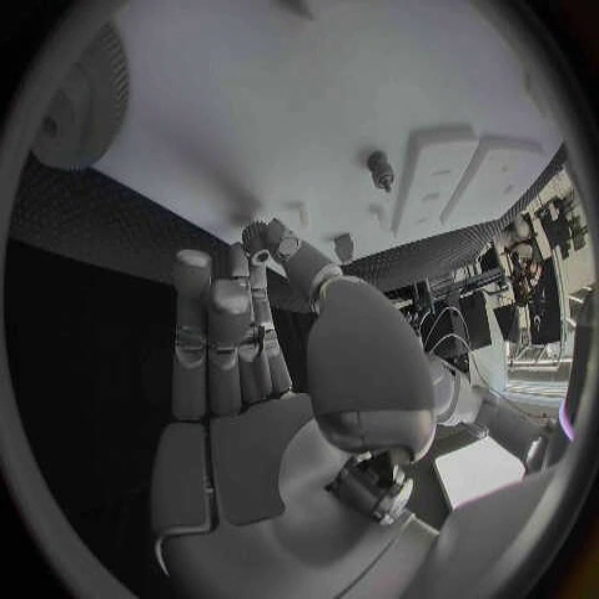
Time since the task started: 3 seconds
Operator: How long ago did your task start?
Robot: Your task started 3 seconds ago.
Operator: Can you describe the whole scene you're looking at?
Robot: A grey robotic hand with jointed fingers reaches toward a pale work surface, seen through a round fisheye view. On the surface are a large ridged wheel, flat pale pieces with openings and a few small parts. Off to the right is a cluttered background with cables and dark equipment.
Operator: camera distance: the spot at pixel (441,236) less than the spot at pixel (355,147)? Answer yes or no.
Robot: no
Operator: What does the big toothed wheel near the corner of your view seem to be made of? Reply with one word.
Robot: Plastic
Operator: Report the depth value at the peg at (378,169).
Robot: 83 millimeters
